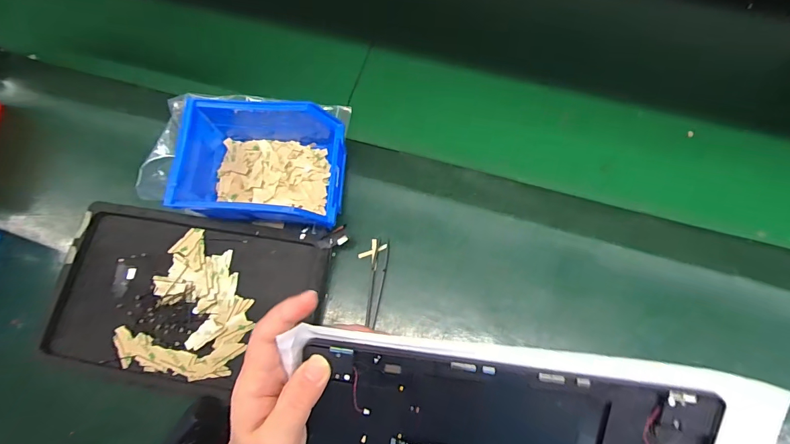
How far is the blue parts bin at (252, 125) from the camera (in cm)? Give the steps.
Edges: (168, 172), (345, 172)
Real size: about 17.0 cm
Size in pixels = 345 - 168 = 177 px
Focal length: about 410 px
Depth = focal length * real size / size in pixels = 410 * 17.0 / 177 = 39.4 cm
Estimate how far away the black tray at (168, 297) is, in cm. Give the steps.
Edges: (60, 280), (321, 317)
Real size: about 24.1 cm
Size in pixels = sqrt((321 - 60)^2 + (317 - 280)^2) = 264 px
Depth = focal length * real size / size in pixels = 410 * 24.1 / 264 = 37.4 cm
